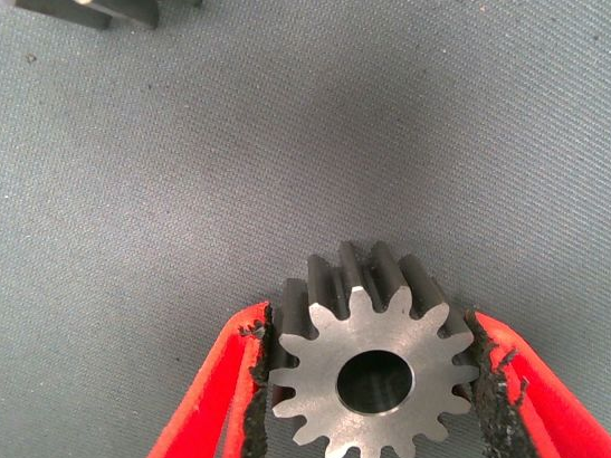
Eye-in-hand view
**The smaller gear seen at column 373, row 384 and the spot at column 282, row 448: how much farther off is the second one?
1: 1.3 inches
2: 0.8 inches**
1

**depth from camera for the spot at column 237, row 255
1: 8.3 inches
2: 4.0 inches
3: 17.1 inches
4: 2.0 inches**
2

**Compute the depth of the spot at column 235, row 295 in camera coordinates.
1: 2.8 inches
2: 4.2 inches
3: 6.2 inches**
2

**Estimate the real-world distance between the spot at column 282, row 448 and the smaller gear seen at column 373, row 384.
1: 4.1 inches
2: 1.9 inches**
2

